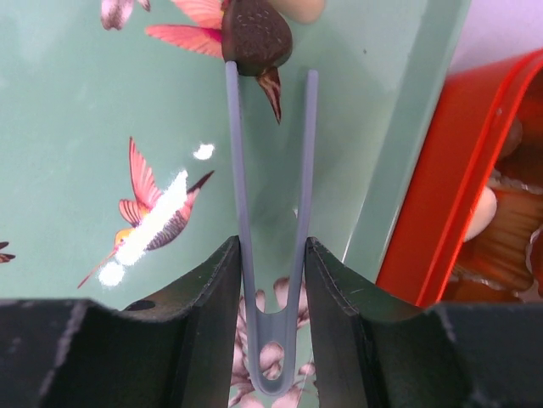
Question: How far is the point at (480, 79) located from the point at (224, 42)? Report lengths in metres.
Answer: approx. 0.104 metres

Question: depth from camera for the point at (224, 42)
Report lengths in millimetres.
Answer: approx. 139 millimetres

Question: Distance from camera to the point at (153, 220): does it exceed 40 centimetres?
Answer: no

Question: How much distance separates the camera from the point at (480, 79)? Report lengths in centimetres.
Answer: approx. 12.9 centimetres

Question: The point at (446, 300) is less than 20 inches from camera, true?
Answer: yes

